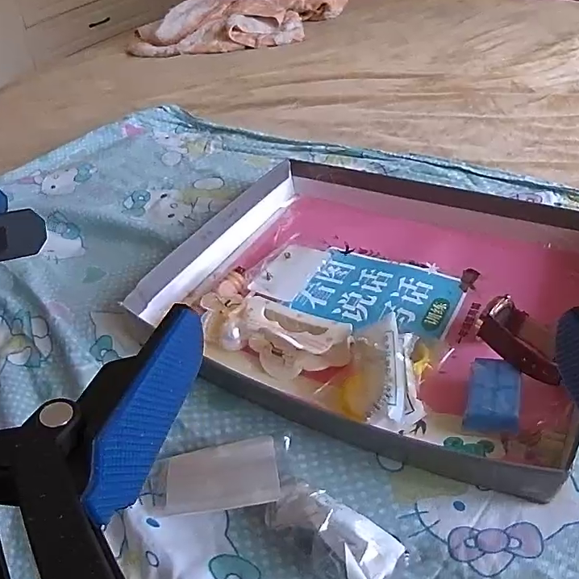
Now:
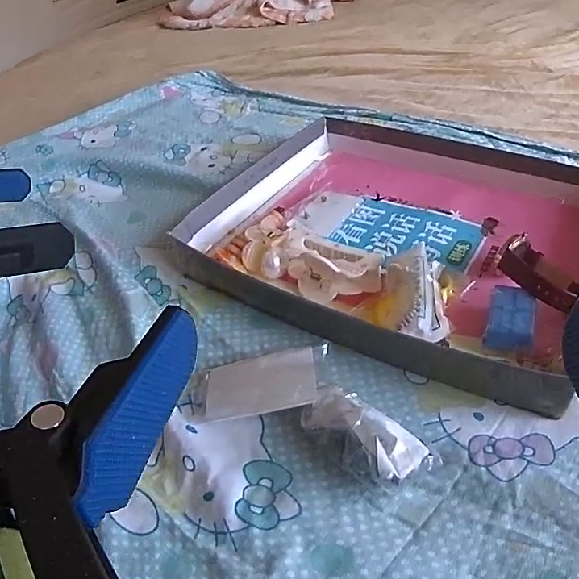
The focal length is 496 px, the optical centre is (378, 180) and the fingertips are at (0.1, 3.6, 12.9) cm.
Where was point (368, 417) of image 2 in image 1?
[336, 520]
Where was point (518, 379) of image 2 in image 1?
[501, 467]
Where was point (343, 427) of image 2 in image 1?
[309, 529]
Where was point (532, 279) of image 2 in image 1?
[516, 350]
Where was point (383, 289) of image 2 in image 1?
[352, 362]
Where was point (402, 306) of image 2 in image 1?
[371, 389]
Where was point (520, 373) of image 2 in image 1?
[504, 463]
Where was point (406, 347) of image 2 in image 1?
[376, 435]
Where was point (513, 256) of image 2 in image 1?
[494, 323]
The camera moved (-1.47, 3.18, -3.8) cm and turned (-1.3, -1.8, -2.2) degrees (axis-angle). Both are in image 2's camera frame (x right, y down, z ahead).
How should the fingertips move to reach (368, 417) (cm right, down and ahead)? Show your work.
Same point in image 1: (336, 520)
Lens distortion: too large to triangulate
Depth by eye ≈ 23.5 cm
Right of the camera ≈ -0.5 cm
Down from the camera ≈ 12.2 cm
From the fingertips = (right, down, depth) − fingertips = (-0.5, 12.2, 23.5) − (0.1, 3.6, 12.9) = (-0.6, 8.6, 10.6) cm
If I closed now, would that point be between the fingertips? no
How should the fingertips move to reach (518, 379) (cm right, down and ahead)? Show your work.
Same point in image 1: (501, 467)
Lens distortion: too large to triangulate
Depth by eye ≈ 24.5 cm
Right of the camera ≈ 7.5 cm
Down from the camera ≈ 10.7 cm
From the fingertips = (right, down, depth) − fingertips = (7.5, 10.7, 24.5) − (0.1, 3.6, 12.9) = (7.4, 7.1, 11.6) cm
If I closed now, would that point be between the fingertips? no
